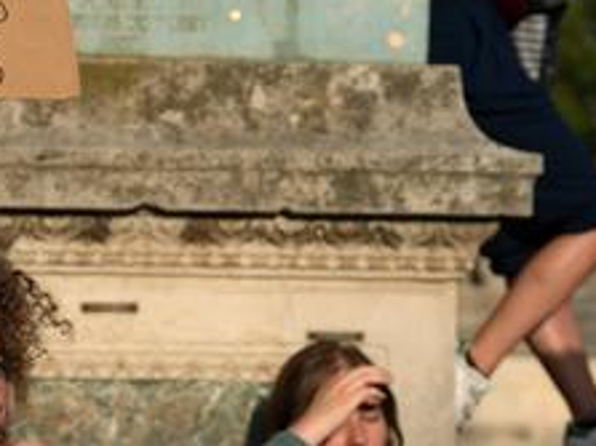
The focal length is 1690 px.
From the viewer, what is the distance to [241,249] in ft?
12.7

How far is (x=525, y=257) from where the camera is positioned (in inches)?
182

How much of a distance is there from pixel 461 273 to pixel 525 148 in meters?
0.58

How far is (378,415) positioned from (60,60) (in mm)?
1328

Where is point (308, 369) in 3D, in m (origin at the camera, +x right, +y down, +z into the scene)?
(0.02, 0.31, 3.62)

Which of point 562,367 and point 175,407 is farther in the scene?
point 562,367

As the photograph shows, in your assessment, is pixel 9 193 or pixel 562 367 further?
pixel 562 367

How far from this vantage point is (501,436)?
31.6 feet

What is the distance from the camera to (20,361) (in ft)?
9.10

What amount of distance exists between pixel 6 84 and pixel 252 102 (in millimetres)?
1519

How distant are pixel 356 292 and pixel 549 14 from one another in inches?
55.2

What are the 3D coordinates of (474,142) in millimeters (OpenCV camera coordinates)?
(410, -188, 4001)

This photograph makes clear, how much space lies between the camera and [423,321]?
4.01 metres

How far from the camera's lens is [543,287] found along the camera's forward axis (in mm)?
4451

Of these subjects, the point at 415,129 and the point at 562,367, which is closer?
the point at 415,129

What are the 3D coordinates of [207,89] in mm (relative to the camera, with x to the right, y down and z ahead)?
(-217, -320, 4045)

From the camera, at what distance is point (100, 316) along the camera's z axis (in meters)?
3.87

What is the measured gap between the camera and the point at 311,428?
11.4 feet

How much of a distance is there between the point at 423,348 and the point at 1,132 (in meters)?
1.11

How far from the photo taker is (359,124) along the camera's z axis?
4059mm

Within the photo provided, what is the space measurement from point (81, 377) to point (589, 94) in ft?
134
